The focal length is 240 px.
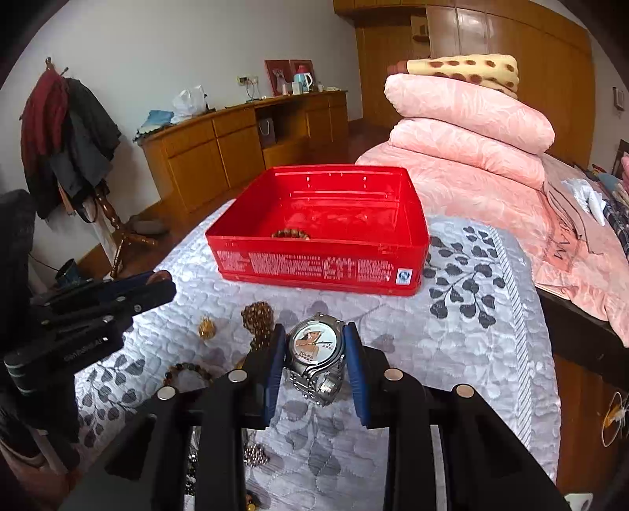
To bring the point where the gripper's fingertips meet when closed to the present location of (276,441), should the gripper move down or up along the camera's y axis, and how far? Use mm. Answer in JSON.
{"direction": "down", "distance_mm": 101}

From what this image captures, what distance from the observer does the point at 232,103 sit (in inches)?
68.87

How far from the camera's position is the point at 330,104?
2152mm

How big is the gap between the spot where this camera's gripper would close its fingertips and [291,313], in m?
0.12

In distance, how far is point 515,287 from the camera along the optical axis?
230mm

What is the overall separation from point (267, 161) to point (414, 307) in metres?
1.89

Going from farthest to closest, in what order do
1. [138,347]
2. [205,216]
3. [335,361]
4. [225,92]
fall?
[225,92] → [205,216] → [138,347] → [335,361]

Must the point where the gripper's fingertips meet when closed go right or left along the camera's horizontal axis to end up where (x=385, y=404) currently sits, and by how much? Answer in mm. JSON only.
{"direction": "right", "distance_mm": 21}

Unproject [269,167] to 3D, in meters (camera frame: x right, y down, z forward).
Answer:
(-0.374, -0.831, 1.854)

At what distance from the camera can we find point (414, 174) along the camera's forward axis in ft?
2.16

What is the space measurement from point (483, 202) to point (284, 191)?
21.38 inches

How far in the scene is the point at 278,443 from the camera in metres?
0.15

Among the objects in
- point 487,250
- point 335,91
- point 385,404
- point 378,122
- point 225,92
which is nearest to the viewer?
point 385,404

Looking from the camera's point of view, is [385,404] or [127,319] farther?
[127,319]

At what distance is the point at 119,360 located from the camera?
20.9 centimetres

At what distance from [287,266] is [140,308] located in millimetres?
157

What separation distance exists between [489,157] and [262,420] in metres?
0.92

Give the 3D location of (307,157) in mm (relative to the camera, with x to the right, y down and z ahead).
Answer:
(-68, -1050, 2132)

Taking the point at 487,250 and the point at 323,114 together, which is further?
the point at 323,114

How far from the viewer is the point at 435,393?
0.07m

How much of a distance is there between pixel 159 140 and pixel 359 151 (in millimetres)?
1853

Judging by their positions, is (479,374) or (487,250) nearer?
(479,374)

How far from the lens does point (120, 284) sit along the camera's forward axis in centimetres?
14.7

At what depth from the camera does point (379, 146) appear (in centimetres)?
84.2

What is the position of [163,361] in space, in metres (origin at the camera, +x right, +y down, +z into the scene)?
(-0.165, 0.102, 0.213)

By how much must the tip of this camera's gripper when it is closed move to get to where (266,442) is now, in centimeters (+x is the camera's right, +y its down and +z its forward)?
(-3.9, 10.3, 2.4)

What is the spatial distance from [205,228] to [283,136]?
205.5 cm
